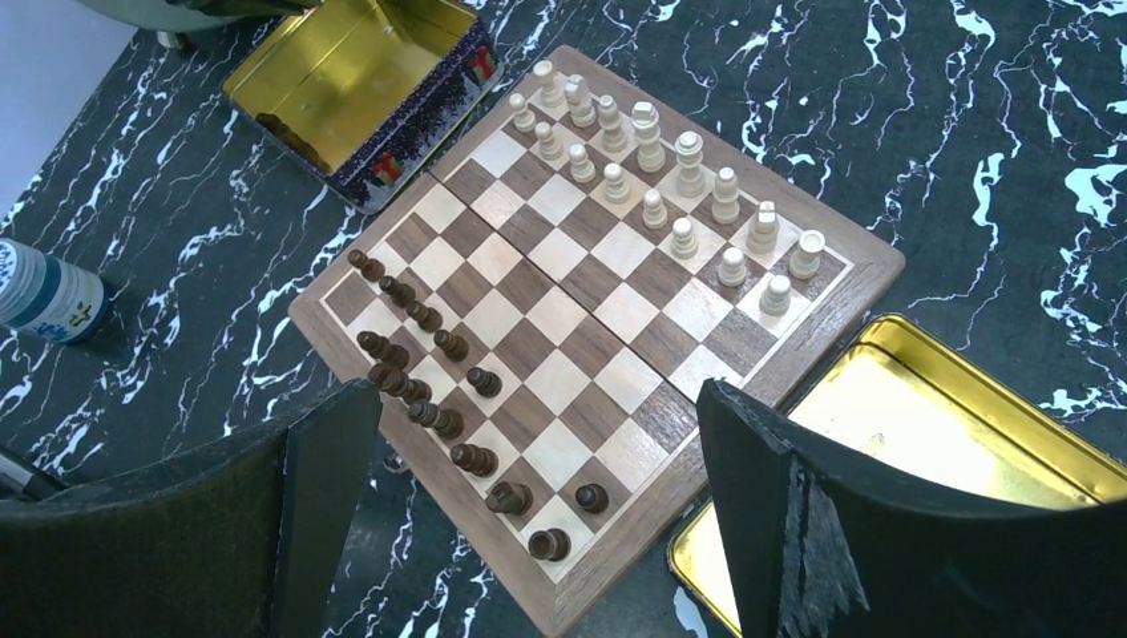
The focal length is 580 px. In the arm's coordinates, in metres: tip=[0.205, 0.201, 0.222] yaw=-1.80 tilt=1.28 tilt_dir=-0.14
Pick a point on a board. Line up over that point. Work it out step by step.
Board: pixel (604, 324)
Where the gripper would land: (637, 480)
Gap right in the image: about -0.015 m
Gap up in the image: about 0.092 m
Image right, in the arm's axes = (cos(yaw), sin(yaw)) = (cos(-1.80), sin(-1.80)) = (-0.227, -0.974)
Image up, in the arm's axes = (-sin(yaw), cos(yaw)) = (0.974, -0.227)
Move = gap right * image right + gap up * image up = -0.015 * (-0.227, -0.974) + 0.092 * (0.974, -0.227) = (0.093, -0.006) m
Goal = tip + move = (0.205, 0.201) + (0.093, -0.006) = (0.298, 0.195) m
Length of the move = sqrt(0.093^2 + (-0.006)^2) = 0.093 m
Already lined up (within 0.02 m)? 0.093 >= 0.02, so no
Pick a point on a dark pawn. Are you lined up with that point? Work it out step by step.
Dark pawn: pixel (471, 457)
Where the gripper would land: (637, 480)
Gap right in the image: about -0.087 m
Gap up in the image: about 0.014 m
Image right, in the arm's axes = (cos(yaw), sin(yaw)) = (cos(-1.80), sin(-1.80)) = (-0.227, -0.974)
Image up, in the arm's axes = (-sin(yaw), cos(yaw)) = (0.974, -0.227)
Move = gap right * image right + gap up * image up = -0.087 * (-0.227, -0.974) + 0.014 * (0.974, -0.227) = (0.033, 0.082) m
Goal = tip + move = (0.205, 0.201) + (0.033, 0.082) = (0.238, 0.283) m
Length of the move = sqrt(0.033^2 + 0.082^2) = 0.088 m
Lined up (within 0.02 m)? 0.088 >= 0.02, so no
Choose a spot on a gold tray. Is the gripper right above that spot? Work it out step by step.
Gold tray: pixel (905, 404)
Where the gripper would land: (637, 480)
Gap right in the image: about 0.145 m
Gap up in the image: about 0.037 m
Image right, in the arm's axes = (cos(yaw), sin(yaw)) = (cos(-1.80), sin(-1.80)) = (-0.227, -0.974)
Image up, in the arm's axes = (-sin(yaw), cos(yaw)) = (0.974, -0.227)
Move = gap right * image right + gap up * image up = 0.145 * (-0.227, -0.974) + 0.037 * (0.974, -0.227) = (0.003, -0.150) m
Goal = tip + move = (0.205, 0.201) + (0.003, -0.150) = (0.208, 0.051) m
Length of the move = sqrt(0.003^2 + (-0.150)^2) = 0.150 m
Lined up (within 0.02 m)? 0.150 >= 0.02, so no
